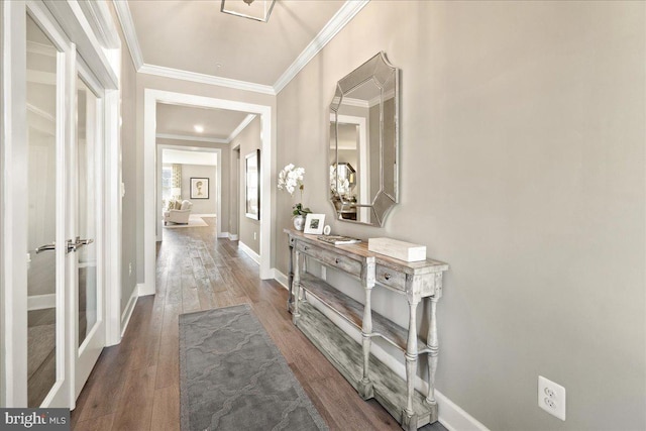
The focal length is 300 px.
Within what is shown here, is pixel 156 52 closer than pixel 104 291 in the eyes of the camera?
No

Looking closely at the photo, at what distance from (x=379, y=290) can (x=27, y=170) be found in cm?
195

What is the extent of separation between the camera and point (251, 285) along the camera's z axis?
3.99m

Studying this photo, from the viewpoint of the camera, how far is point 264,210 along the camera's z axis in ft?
13.8

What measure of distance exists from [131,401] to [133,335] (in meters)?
0.97

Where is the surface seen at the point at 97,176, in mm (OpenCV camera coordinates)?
(-1652, -288, 2172)

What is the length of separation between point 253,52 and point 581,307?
3.43 meters

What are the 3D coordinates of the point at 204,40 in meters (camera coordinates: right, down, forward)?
(-1.18, -1.74, 2.96)

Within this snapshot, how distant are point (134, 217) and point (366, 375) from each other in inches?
123

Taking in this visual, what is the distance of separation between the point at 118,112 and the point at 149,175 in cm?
143

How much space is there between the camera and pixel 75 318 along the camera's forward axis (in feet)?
5.47

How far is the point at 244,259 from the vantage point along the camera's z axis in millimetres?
5562

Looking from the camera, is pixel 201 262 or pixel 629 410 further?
pixel 201 262

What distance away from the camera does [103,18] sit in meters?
1.80

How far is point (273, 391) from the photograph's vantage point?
1.83 meters

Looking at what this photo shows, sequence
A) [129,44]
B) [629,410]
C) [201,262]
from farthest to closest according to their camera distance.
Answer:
[201,262], [129,44], [629,410]

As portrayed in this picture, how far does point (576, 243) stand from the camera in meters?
1.07

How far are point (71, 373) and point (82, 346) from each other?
29cm

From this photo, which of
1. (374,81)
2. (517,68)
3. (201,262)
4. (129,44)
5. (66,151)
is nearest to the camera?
(517,68)

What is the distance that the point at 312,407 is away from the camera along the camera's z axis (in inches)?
66.5

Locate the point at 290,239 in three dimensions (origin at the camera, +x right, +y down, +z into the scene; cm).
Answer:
(-32, 24, 291)

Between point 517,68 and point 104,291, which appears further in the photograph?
point 104,291

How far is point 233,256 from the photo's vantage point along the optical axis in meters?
5.81
